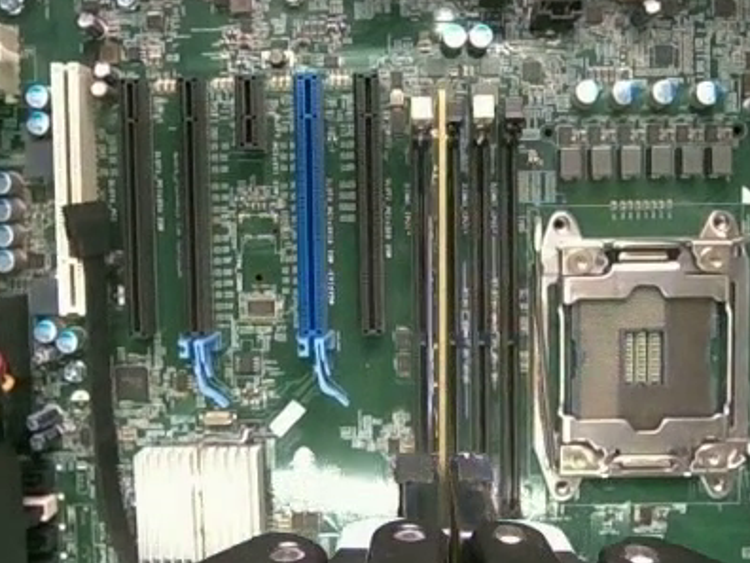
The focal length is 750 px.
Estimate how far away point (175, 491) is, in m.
0.261
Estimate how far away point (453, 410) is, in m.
0.265
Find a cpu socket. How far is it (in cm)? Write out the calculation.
Position in the image: (642, 336)
Edges: (640, 240), (643, 475)
Apparent size = sqrt((643 - 640)^2 + (475 - 240)^2) = 235 px
Actual size ≈ 8.3 cm
Depth = focal length * actual size / apparent size = 750 * 8.3 / 235 = 26.5 cm
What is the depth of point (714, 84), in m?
0.252
